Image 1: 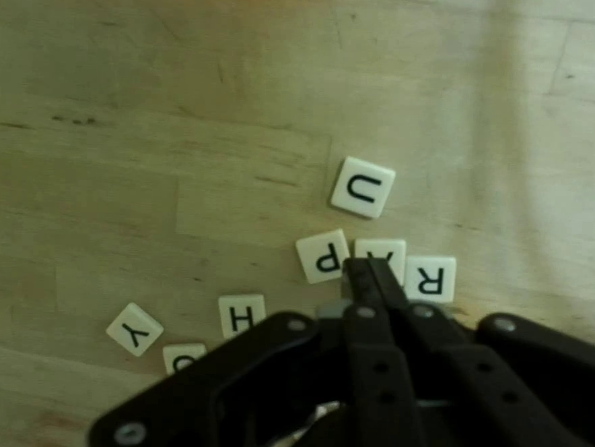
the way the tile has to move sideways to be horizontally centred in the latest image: right.
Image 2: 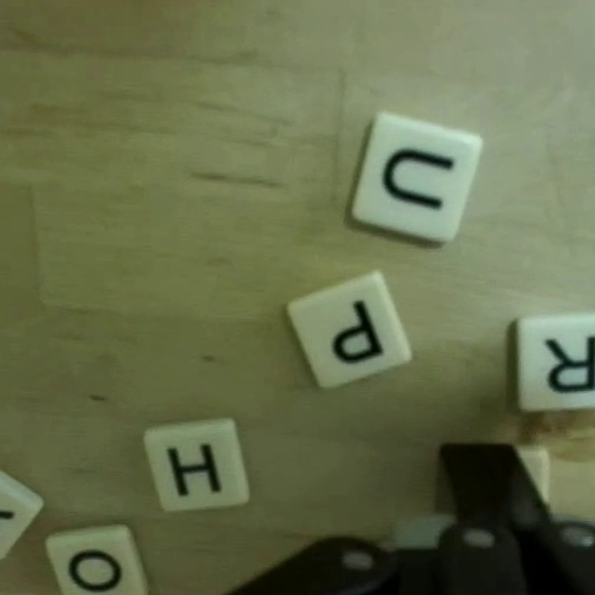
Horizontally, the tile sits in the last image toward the right.
